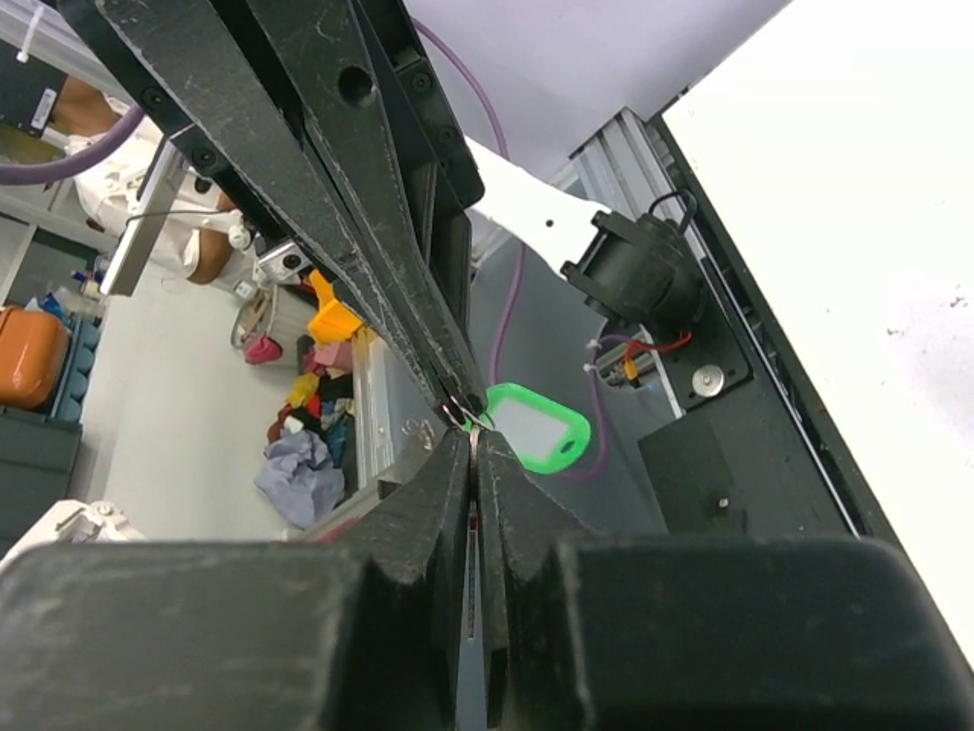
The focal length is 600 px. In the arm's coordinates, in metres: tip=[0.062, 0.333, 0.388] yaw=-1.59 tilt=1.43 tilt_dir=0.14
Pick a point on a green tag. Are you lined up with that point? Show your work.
Green tag: at (550, 434)
Going straight down, the gripper lands at: (911, 586)
Offset right in the picture: about -0.001 m
Offset up in the picture: about 0.009 m
Picture right, in the arm's axes = (cos(yaw), sin(yaw)) = (cos(-1.59), sin(-1.59)) = (-0.019, -1.000)
Picture up, in the arm's axes = (-sin(yaw), cos(yaw)) = (1.000, -0.019)
Move = offset right * picture right + offset up * picture up = -0.001 * (-0.019, -1.000) + 0.009 * (1.000, -0.019) = (0.009, 0.001) m
Target = tip + move = (0.062, 0.333) + (0.009, 0.001) = (0.071, 0.334) m
Distance to move = sqrt(0.009^2 + 0.001^2) = 0.009 m
Lined up (within 0.02 m)? 0.009 < 0.02, so yes
